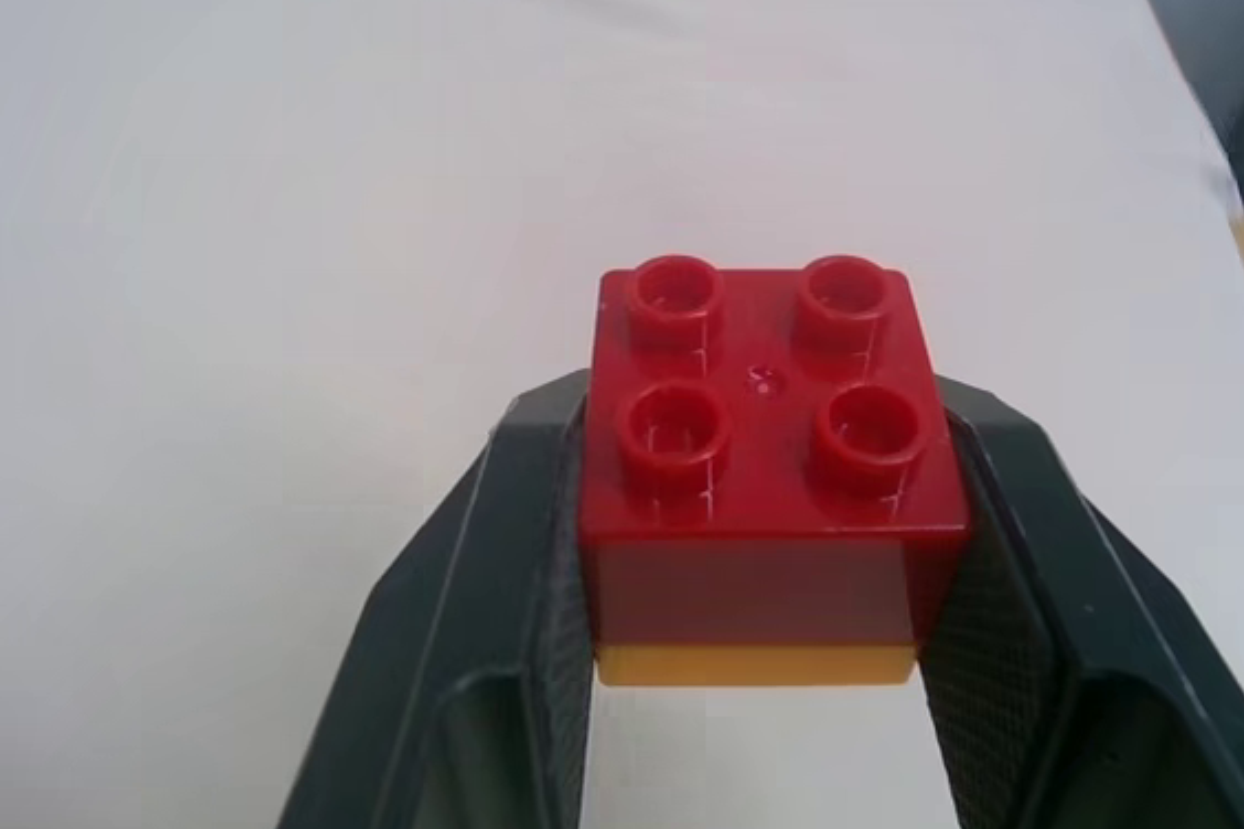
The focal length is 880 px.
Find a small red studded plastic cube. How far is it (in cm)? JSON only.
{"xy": [773, 499], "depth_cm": 7.1}
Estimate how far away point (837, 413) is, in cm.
7.4
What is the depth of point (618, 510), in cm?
7.1
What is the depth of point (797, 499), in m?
0.07
